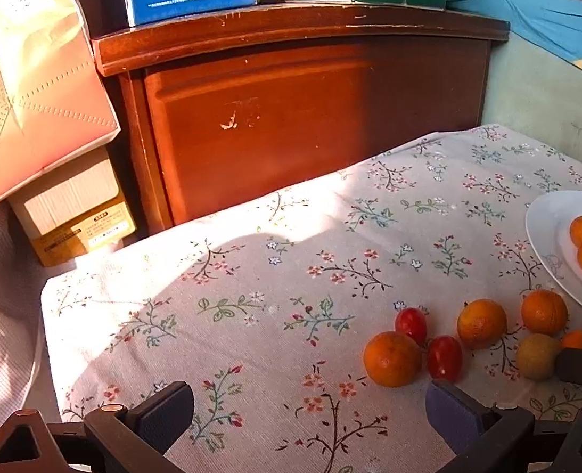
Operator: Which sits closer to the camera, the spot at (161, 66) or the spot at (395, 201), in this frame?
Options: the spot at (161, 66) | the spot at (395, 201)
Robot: the spot at (161, 66)
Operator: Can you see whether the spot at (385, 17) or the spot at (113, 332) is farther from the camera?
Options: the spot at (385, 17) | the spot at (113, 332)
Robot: the spot at (385, 17)
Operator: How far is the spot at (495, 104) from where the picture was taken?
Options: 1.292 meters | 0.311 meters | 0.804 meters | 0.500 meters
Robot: 0.500 meters
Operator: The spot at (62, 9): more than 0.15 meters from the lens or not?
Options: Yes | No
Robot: Yes
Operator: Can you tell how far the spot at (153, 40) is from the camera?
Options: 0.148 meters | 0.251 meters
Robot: 0.251 meters
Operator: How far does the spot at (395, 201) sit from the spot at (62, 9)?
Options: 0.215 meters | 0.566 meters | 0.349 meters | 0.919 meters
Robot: 0.349 meters
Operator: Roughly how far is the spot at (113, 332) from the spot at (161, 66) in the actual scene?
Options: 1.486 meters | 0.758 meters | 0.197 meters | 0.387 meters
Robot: 0.197 meters
